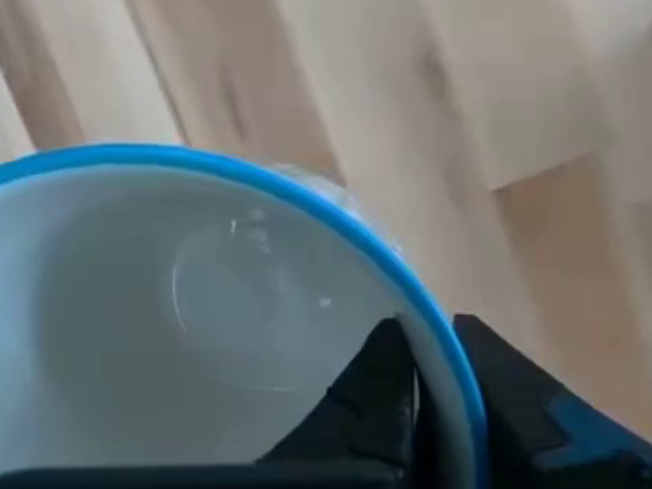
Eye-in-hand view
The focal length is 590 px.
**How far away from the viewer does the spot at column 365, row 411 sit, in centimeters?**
roughly 6.9 centimeters

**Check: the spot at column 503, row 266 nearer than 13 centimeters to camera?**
no

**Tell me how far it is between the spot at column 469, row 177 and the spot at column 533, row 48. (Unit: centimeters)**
roughly 4.6 centimeters

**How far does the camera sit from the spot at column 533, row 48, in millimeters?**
roughly 186 millimeters

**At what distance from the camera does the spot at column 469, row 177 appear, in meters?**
roughly 0.190 meters

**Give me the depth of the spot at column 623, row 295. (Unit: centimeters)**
roughly 19.2 centimeters

